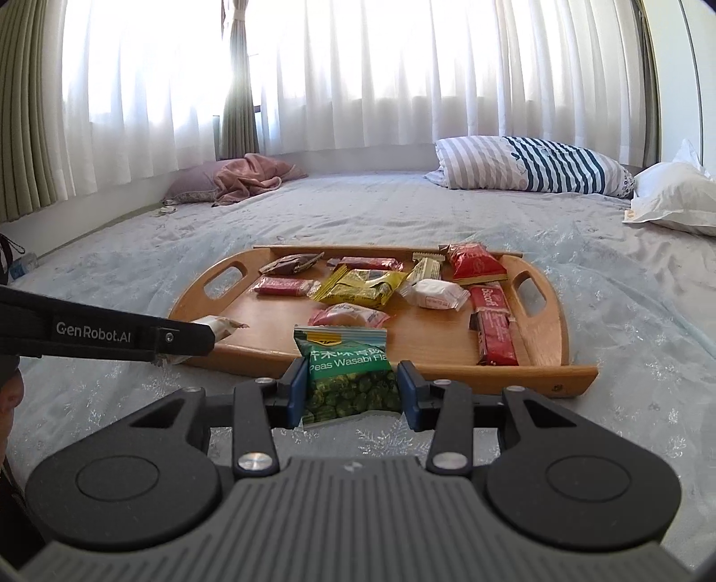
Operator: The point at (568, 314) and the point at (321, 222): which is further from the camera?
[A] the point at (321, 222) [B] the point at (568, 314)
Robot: [A] the point at (321, 222)
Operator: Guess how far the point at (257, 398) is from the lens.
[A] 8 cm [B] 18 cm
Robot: [A] 8 cm
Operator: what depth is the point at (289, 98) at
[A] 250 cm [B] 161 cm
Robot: [B] 161 cm
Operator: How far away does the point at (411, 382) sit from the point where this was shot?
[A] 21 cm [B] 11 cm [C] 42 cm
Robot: [B] 11 cm
